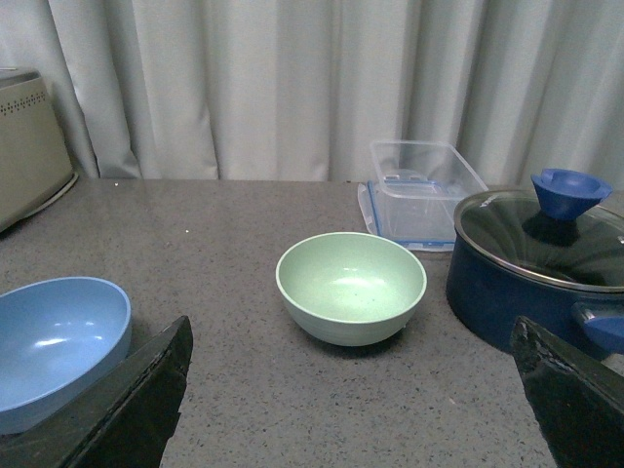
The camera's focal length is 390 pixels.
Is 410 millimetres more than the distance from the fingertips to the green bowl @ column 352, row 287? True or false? true
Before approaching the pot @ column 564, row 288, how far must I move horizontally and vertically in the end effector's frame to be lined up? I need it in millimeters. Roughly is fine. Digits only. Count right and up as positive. [+182, -109]
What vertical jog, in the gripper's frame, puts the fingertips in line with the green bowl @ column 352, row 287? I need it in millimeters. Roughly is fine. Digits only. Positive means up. -184
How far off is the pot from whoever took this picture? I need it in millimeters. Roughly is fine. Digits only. 291
